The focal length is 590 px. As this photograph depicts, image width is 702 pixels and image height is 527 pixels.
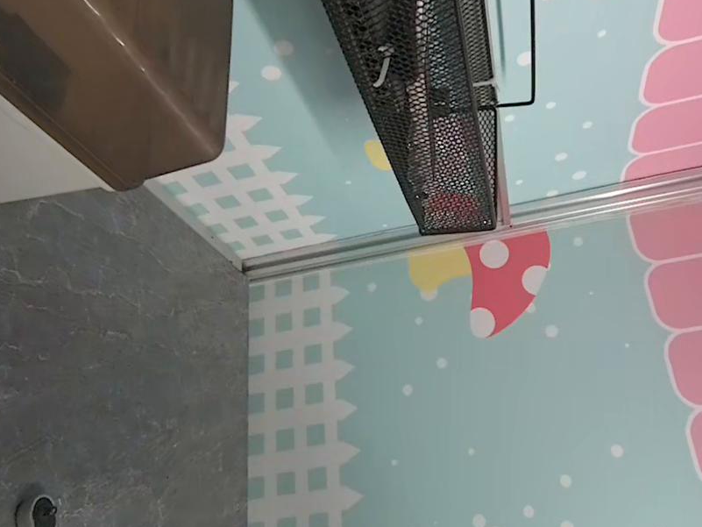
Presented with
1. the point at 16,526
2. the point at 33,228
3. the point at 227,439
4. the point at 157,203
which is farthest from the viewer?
the point at 227,439

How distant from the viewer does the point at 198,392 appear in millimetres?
779

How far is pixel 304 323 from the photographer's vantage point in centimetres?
98.9

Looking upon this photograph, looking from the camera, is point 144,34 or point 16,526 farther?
point 16,526

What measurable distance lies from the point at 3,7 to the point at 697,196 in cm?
90.1

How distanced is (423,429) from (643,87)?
533 millimetres

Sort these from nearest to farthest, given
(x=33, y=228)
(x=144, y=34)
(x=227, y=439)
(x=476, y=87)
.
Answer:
(x=144, y=34) → (x=33, y=228) → (x=476, y=87) → (x=227, y=439)

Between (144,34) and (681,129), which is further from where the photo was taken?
(681,129)

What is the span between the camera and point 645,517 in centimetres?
73.7

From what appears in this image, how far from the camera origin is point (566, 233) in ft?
3.002

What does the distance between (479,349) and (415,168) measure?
44.8 centimetres

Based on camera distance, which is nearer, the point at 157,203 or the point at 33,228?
the point at 33,228

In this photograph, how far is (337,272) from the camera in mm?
1009

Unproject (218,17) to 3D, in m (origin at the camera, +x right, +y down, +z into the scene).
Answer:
(-0.099, -0.178, 0.467)

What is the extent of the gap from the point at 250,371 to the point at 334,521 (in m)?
0.262

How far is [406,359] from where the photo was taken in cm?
91.7

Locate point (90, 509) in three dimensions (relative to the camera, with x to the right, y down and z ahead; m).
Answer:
(-0.233, 0.210, 0.561)

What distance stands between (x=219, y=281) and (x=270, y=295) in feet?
0.493

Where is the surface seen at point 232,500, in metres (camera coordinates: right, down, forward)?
(-0.154, 0.299, 0.812)

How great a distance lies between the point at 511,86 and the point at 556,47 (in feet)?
0.207

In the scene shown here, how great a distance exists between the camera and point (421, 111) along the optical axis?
0.482 metres

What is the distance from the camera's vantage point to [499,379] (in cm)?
86.2

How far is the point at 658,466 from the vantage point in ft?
2.474
